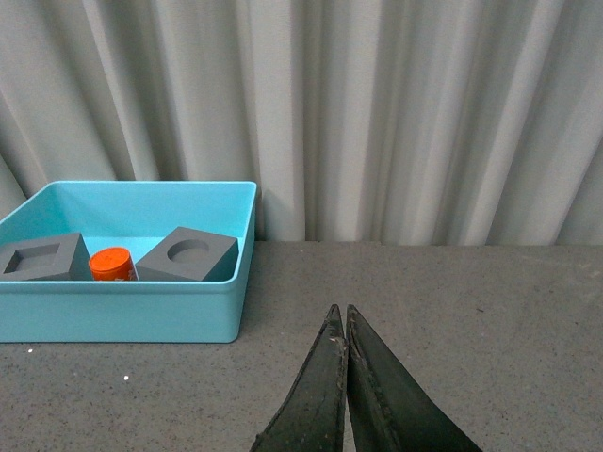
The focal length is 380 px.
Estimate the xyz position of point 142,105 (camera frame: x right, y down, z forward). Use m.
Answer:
(-0.228, -0.179, 0.536)

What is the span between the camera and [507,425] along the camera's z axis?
35.4 centimetres

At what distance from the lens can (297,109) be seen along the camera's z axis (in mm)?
509

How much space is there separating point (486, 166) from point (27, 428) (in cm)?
65.0

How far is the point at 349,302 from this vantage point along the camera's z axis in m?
0.497

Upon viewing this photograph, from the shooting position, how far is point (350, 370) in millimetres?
81

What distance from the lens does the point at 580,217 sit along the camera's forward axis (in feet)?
2.058

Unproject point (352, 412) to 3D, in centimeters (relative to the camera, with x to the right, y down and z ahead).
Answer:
(1.1, 4.1, 8.4)

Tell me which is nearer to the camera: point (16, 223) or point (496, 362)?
point (496, 362)

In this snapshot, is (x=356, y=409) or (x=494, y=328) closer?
(x=356, y=409)

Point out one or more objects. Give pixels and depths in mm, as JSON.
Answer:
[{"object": "box", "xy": [123, 315], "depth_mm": 406}]

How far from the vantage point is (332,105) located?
1.744 feet

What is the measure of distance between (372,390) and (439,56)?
0.513 m

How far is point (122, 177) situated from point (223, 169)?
0.551 feet

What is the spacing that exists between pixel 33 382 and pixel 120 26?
1.414 feet

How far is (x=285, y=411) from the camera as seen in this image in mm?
63

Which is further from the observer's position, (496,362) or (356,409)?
(496,362)

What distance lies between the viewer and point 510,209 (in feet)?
2.074
